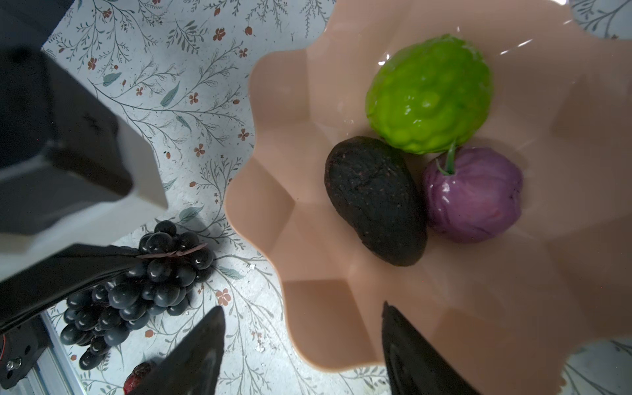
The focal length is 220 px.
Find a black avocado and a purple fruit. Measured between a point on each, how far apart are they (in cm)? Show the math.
Black avocado: at (376, 198), depth ≈ 13.8 cm
Purple fruit: at (472, 196), depth ≈ 12.3 cm
Gap across the image ≈ 4.9 cm
Depth gap = 13.8 − 12.3 = 1.5 cm
Straight-line distance = √(gap across the image² + depth gap²) = √(4.9² + 1.5²) = 5.1 cm
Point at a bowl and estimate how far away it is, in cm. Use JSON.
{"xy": [505, 301], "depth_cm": 13.2}
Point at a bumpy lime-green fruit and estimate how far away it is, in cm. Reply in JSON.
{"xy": [429, 96], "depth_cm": 12.1}
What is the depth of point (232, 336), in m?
0.205
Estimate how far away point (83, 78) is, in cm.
31.7
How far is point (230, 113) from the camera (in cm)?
24.4
